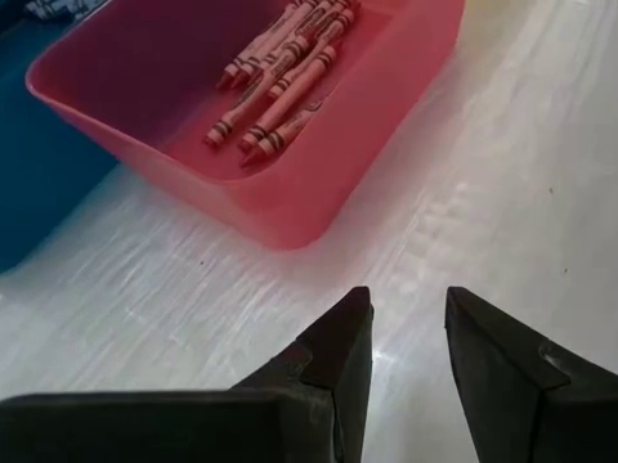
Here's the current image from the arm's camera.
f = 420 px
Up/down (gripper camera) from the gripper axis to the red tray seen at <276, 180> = up
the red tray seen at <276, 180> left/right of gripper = left
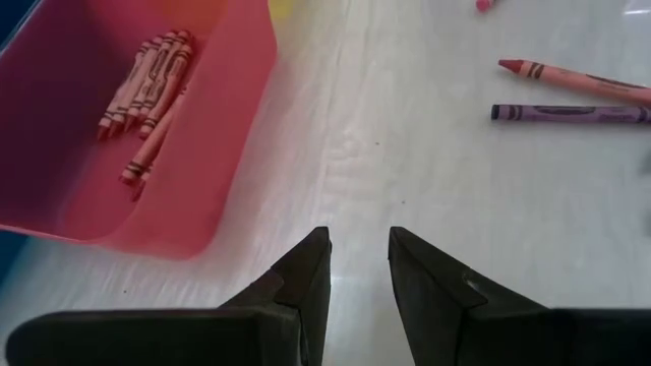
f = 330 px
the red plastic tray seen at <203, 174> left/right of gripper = left
